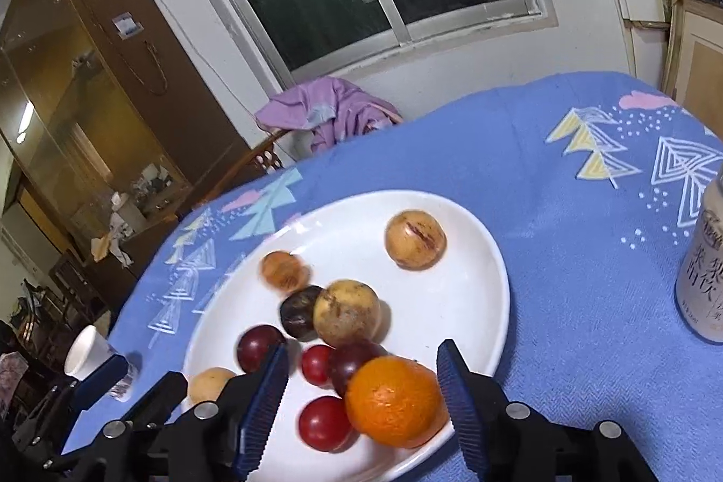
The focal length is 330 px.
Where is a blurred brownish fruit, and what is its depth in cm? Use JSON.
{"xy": [283, 270], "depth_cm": 27.9}
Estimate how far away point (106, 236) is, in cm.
128.0
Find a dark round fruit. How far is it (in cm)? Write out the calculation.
Location: (300, 311)
Opposite edges: (295, 339), (302, 288)
Apparent size = sqrt((302 - 295)^2 + (339 - 288)^2) = 51 px
Actual size ≈ 3.9 cm
Depth = focal length * actual size / apparent size = 330 * 3.9 / 51 = 25.2 cm
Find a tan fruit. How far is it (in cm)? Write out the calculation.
Location: (415, 239)
Opposite edges: (389, 257), (439, 224)
Apparent size = sqrt((439 - 389)^2 + (257 - 224)^2) = 60 px
Actual size ≈ 4.3 cm
Depth = focal length * actual size / apparent size = 330 * 4.3 / 60 = 23.6 cm
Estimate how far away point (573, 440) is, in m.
0.062
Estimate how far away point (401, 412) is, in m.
0.127
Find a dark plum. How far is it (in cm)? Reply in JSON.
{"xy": [349, 362], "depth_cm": 17.3}
